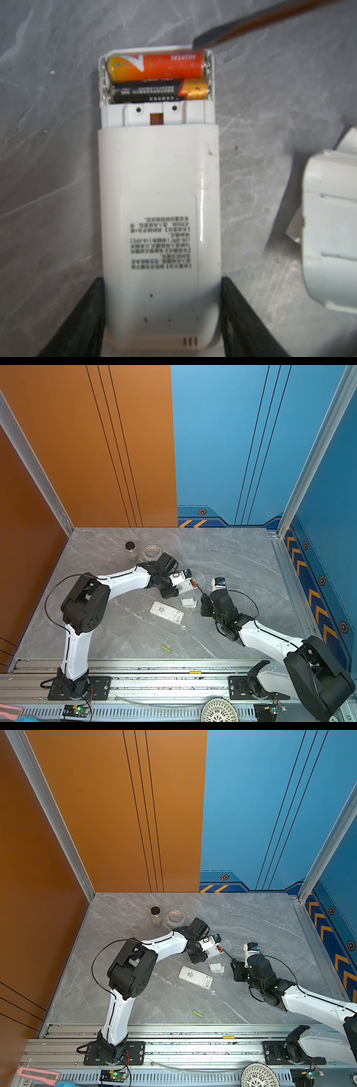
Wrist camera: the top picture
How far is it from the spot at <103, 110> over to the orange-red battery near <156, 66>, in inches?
~1.2 in
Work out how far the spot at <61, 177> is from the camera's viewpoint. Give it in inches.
Depth: 4.1 in.
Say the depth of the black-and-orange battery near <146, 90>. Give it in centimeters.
8.6 cm, roughly.
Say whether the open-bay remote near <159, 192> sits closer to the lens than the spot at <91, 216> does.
yes
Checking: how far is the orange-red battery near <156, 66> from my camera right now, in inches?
Maybe 3.4 in.
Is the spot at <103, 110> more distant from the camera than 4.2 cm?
yes
